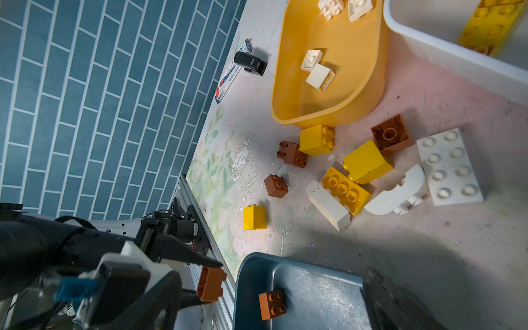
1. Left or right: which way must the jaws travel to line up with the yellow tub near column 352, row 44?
Right!
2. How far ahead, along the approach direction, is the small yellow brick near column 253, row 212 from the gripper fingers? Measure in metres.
It's 0.216 metres.
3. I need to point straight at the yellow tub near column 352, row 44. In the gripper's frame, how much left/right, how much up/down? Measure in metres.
Aligning the claw with the yellow tub near column 352, row 44 in the gripper's own frame takes 0.136 metres right and 0.124 metres up.
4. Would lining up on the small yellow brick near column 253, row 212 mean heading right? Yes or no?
no
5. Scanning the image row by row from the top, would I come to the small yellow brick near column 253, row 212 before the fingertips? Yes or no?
Yes.
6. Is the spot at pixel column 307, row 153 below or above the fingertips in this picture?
In the picture, the spot at pixel column 307, row 153 is above the fingertips.
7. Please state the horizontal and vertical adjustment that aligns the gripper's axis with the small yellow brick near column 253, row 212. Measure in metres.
It's 0.023 metres left and 0.131 metres down in the gripper's frame.
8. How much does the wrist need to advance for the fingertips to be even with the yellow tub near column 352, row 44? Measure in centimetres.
The yellow tub near column 352, row 44 is 27.9 centimetres ahead.
